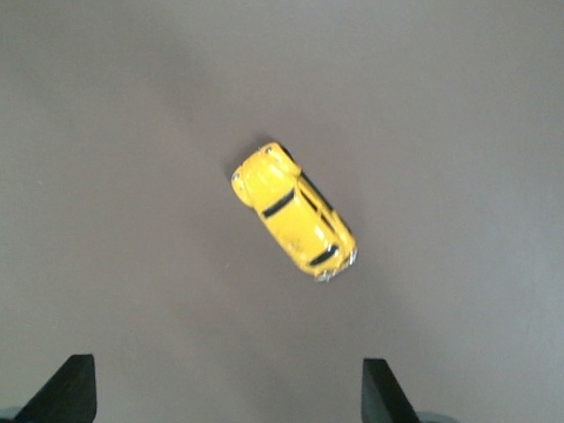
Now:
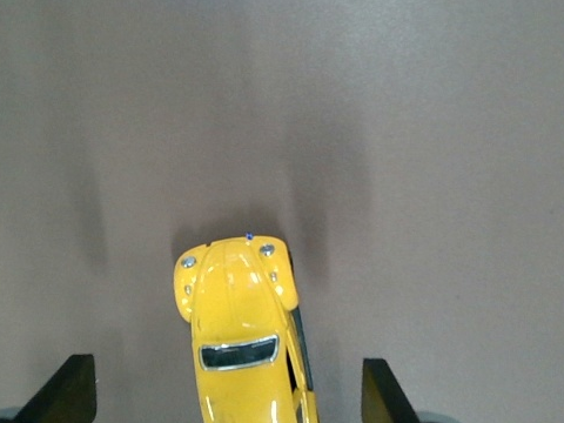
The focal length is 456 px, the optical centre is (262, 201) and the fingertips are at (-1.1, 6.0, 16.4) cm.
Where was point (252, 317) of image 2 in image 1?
[277, 185]
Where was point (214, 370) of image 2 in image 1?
[272, 217]
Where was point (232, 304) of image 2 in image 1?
[266, 185]
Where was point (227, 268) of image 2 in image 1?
[255, 170]
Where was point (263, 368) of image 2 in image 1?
[293, 204]
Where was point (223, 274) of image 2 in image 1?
[255, 174]
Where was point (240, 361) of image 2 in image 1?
[281, 207]
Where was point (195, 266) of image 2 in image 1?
[239, 177]
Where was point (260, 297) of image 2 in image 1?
[277, 175]
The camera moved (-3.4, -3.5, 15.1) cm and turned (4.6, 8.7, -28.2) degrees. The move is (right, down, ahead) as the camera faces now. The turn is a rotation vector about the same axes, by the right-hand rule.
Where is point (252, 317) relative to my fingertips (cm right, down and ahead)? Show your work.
Same point in image 1: (277, 185)
Lens distortion: small
Without the rotation = (277, 185) rotated by (-4.6, -8.7, 28.2) degrees = (207, 212)
Shift in y = 212 - 317 = -105 px
Pixels from centre = 212 - 201 = 11 px
Depth = (focal length * move down - pixels from centre * move ahead) / shift = (456 * (-3.5) - 11 * 15.1) / (-105) = (-1596 - 166.1) / (-105) = -1762.1 / (-105) = 16.8 cm
Right of the camera = (x - centre x) * depth / focal length = (252 - 262) * 16.8 / 456 = -0.4 cm
Down from the camera = (y - centre y) * depth / focal length = (317 - 201) * 16.8 / 456 = 4.3 cm
From the fingertips = (right, down, depth) - fingertips = (-0.4, 4.3, 16.8) - (-1.1, 6.0, 16.4) = (0.7, -1.7, 0.4) cm
Is that point where the fingertips would close? maybe
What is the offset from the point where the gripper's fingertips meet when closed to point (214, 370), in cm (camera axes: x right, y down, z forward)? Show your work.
Same point in image 1: (272, 217)
Lens distortion: small
Without the rotation = (272, 217) rotated by (-4.6, -8.7, 28.2) degrees = (187, 239)
Shift in y = 239 - 370 = -131 px
Pixels from centre = 239 - 201 = 38 px
Depth = (focal length * move down - pixels from centre * move ahead) / shift = (456 * (-3.5) - 38 * 15.1) / (-131) = (-1596 - 573.8) / (-131) = -2169.8 / (-131) = 16.6 cm
Right of the camera = (x - centre x) * depth / focal length = (214 - 262) * 16.6 / 456 = -1.7 cm
Down from the camera = (y - centre y) * depth / focal length = (370 - 201) * 16.6 / 456 = 6.2 cm
From the fingertips = (right, down, depth) - fingertips = (-1.7, 6.2, 16.6) - (-1.1, 6.0, 16.4) = (-0.6, 0.2, 0.2) cm
Is that point where the fingertips would close? yes
